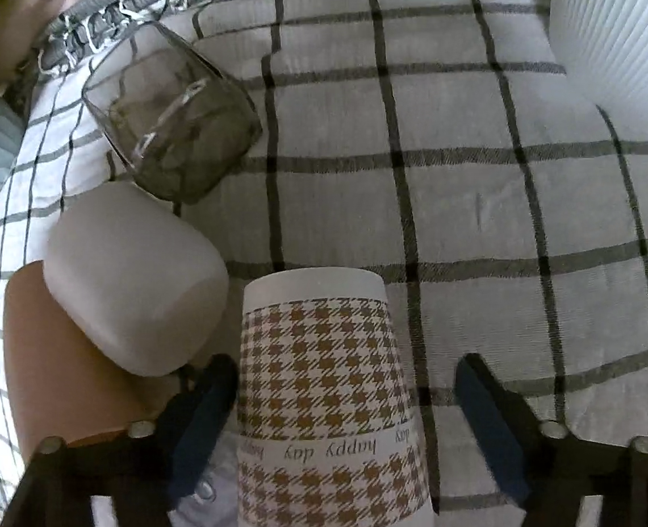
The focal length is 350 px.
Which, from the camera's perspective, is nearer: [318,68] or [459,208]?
[459,208]

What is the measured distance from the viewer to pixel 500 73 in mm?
148

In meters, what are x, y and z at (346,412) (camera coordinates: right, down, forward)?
(0.006, 0.039, 0.086)

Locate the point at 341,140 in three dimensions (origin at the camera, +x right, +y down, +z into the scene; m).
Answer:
(0.008, -0.059, 0.161)

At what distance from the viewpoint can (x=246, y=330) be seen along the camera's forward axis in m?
0.109

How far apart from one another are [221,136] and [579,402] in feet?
0.663

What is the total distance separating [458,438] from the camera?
12.7cm

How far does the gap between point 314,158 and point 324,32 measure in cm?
8.8

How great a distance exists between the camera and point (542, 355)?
4.89 inches

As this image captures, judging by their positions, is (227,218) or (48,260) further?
(227,218)

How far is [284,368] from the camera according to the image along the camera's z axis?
9.4 centimetres

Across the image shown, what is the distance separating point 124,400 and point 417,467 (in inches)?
4.79

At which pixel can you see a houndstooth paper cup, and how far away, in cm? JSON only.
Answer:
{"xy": [329, 421], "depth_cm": 8.5}

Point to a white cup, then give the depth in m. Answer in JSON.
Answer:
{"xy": [136, 278], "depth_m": 0.108}

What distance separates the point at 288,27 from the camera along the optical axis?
0.182m

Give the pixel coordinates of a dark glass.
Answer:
(172, 125)

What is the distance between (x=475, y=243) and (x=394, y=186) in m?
0.044

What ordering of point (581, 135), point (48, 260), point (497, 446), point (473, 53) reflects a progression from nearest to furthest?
point (497, 446) → point (48, 260) → point (581, 135) → point (473, 53)

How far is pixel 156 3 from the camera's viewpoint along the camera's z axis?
8.22 inches

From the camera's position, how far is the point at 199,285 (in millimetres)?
122
